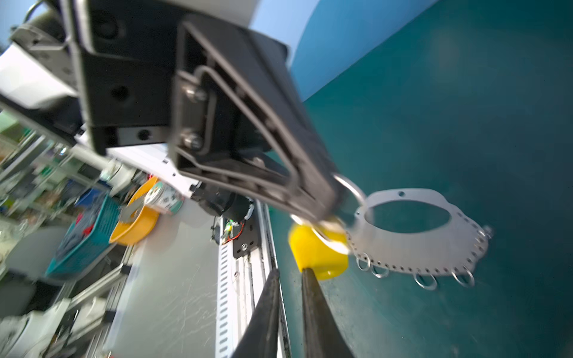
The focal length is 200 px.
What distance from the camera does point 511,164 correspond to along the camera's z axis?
0.269 metres

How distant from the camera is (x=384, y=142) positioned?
0.398 meters

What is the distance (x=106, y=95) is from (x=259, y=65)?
53 millimetres

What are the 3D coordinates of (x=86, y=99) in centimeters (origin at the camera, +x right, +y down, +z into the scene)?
(-6.7, -2.0, 6.6)

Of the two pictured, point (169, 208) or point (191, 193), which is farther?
point (169, 208)

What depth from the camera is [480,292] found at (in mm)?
220

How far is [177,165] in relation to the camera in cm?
9.0

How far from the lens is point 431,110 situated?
381mm

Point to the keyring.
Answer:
(434, 286)

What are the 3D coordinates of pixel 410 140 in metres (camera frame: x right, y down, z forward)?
(0.224, -0.040, 0.370)

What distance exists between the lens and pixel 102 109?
0.229 ft

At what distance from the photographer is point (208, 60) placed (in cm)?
7.0

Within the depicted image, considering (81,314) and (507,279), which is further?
(81,314)

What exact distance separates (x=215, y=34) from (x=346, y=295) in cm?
32.7

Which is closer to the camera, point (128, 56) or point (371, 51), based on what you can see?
point (128, 56)

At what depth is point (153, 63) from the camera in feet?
0.232

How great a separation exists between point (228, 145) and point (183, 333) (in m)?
0.484

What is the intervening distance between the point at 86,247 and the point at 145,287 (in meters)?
0.626
